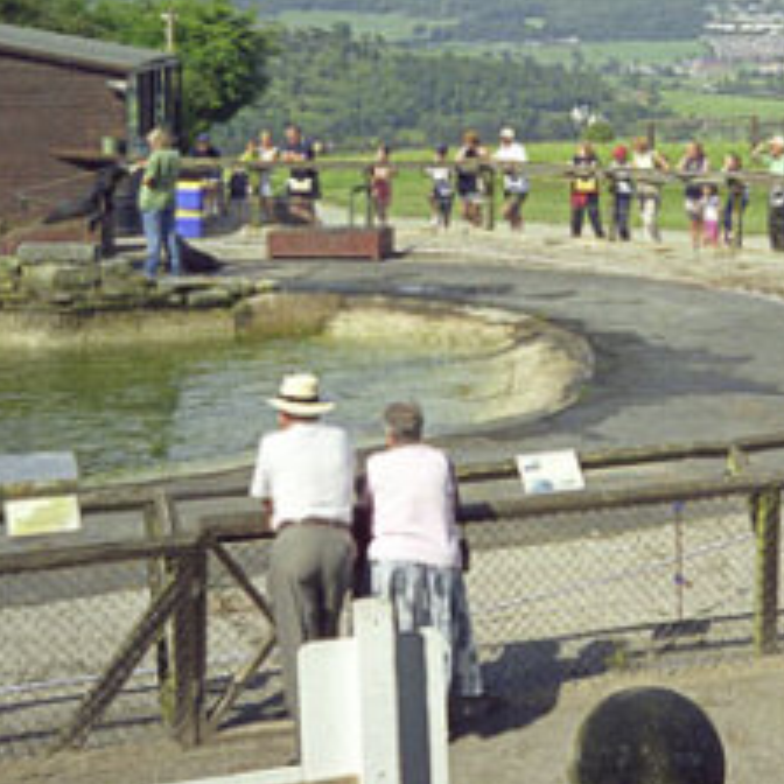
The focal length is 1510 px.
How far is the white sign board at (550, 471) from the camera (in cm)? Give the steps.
Edge pixels: (518, 475), (582, 468)
Physical size ~ 35.5 cm
Apparent size = sqrt((582 - 518)**2 + (475 - 468)**2) = 64 px
Depth = focal length * physical size / apparent size = 1510 * 35.5 / 64 = 837.6 cm
